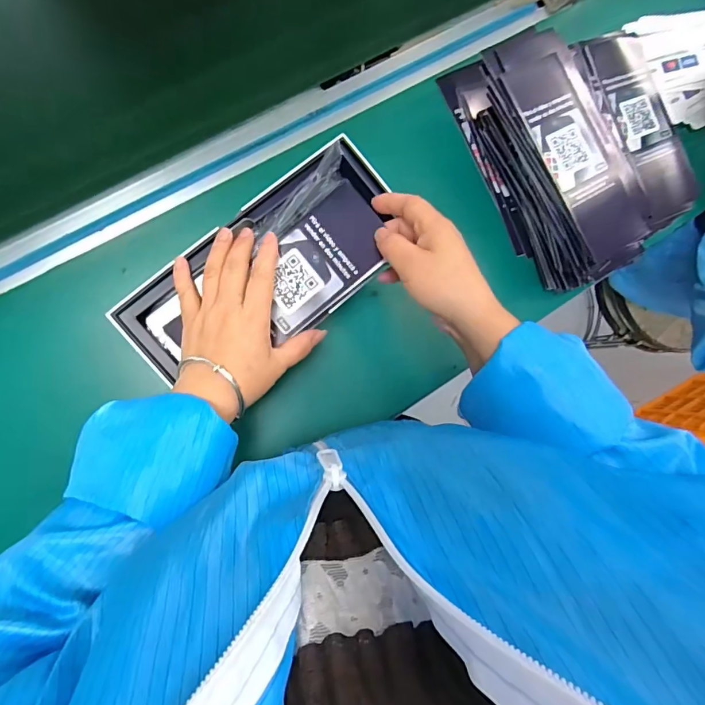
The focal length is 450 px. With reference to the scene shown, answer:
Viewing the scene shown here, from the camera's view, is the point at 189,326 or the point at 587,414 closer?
the point at 587,414

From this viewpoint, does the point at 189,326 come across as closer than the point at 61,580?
No

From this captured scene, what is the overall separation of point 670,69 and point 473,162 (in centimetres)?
28.7

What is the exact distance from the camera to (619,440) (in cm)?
30.3

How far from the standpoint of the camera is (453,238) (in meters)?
0.332

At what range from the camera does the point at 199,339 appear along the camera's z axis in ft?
1.171

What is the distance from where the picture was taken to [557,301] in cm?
53.7

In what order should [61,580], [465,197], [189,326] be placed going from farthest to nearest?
[465,197] → [189,326] → [61,580]

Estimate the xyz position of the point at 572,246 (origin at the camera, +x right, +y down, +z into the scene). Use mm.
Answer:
(222, -107, 457)

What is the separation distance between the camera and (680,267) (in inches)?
25.73

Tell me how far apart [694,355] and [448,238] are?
0.498 metres

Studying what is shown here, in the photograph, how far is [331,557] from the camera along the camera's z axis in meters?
0.191

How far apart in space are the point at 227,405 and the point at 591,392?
0.871ft

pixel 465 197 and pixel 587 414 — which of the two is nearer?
pixel 587 414

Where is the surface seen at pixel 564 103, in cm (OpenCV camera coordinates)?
(20.4, -24.1, 43.9)

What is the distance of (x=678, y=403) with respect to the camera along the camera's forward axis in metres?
1.310

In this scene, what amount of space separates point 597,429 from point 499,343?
87mm

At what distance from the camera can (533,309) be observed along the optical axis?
1.802ft

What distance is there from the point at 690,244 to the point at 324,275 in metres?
0.557

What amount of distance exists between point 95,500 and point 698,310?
2.391 feet

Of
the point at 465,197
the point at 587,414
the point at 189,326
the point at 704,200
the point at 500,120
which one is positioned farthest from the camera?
the point at 704,200

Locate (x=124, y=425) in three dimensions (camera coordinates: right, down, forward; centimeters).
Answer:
(-16.0, 5.1, 31.8)

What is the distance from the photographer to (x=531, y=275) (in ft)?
1.720
